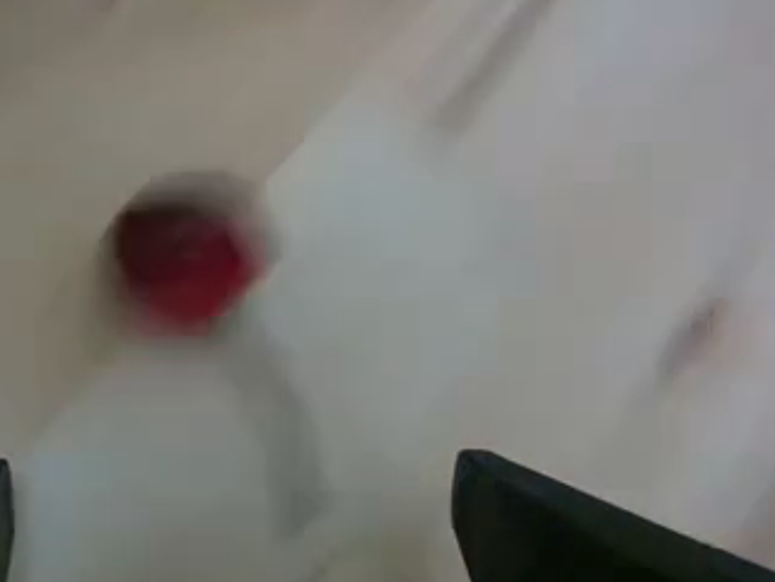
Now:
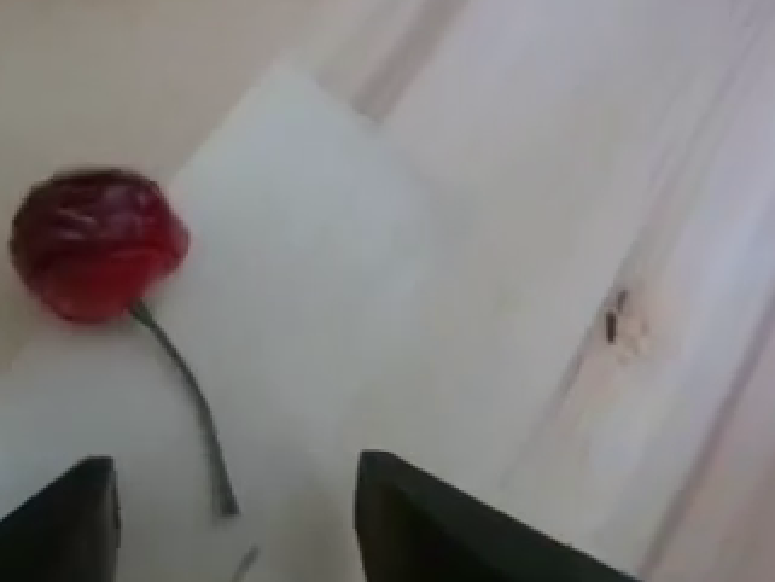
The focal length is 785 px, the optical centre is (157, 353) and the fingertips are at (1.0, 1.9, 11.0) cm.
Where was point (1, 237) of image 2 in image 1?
[90, 254]
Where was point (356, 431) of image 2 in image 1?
[439, 433]
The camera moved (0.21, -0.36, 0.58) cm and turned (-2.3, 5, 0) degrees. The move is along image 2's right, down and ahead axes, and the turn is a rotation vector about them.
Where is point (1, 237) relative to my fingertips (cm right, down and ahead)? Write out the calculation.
In image 1: (90, 254)
Lens distortion: small
With the camera's turn undone = (90, 254) rotated by (2.3, -5, 0) degrees = (20, 220)
Parallax in x = 20 - 1 = 19 px
Pixels from centre = 20 - 157 = -137 px
Depth = (focal length * move right - pixels from centre * move ahead) / parallax = (785 * 0.21 - (-137) * 0.58) / 19 = (164.85 - (-79.46)) / 19 = 244.31 / 19 = 12.9 cm
Right of the camera = (x - centre x) * depth / focal length = (1 - 157) * 12.9 / 785 = -2.6 cm
Down from the camera = (y - centre y) * depth / focal length = (237 - 353) * 12.9 / 785 = -1.9 cm
Offset = (right, down, depth) - fingertips = (-2.6, -1.9, 12.9) - (1.0, 1.9, 11.0) = (-3.6, -3.8, 1.9) cm
Between the fingers? no
